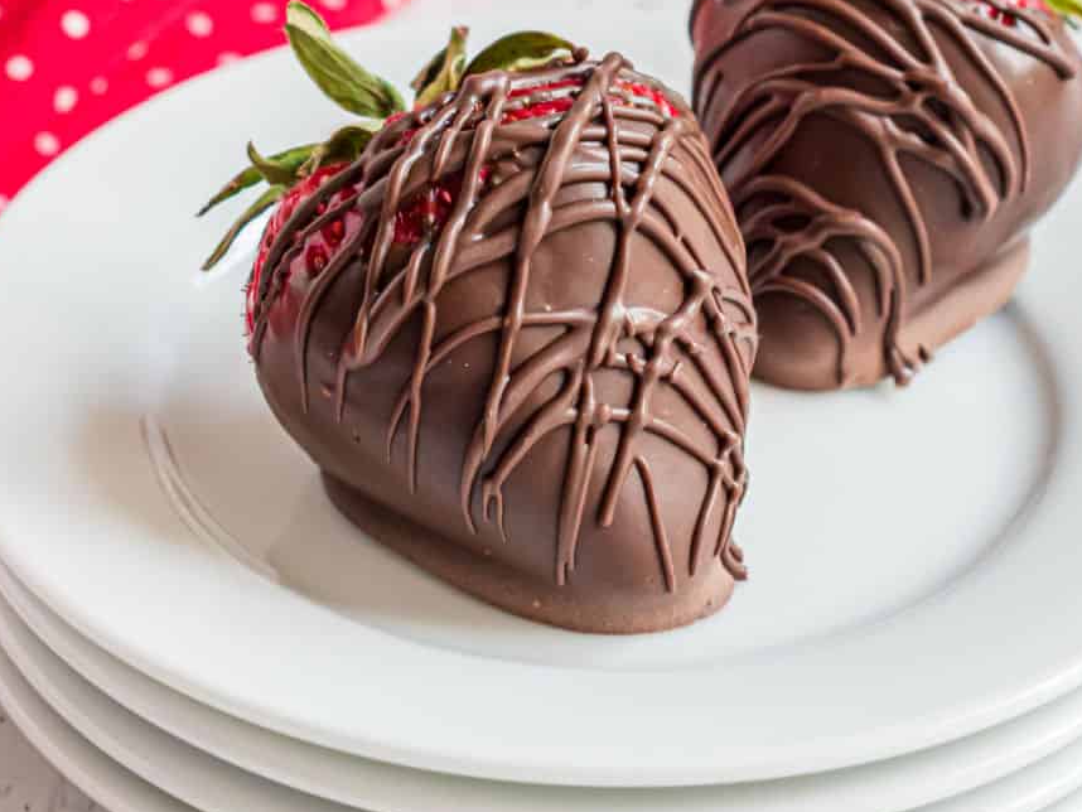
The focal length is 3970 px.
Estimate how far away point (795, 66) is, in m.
0.474
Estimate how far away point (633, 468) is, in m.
0.423
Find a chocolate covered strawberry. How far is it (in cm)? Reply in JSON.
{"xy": [887, 104], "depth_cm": 46.7}
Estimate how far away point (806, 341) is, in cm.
46.8
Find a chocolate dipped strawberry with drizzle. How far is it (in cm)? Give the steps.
Location: (512, 328)
Edge pixels: (303, 6), (666, 628)
Apparent size = √((666 − 303)² + (628 − 6)²) = 720 px
Actual size ≈ 7.7 cm
Distance from the camera = focal length × actual size ÷ apparent size = 3970 × 7.7 ÷ 720 = 42.5 cm
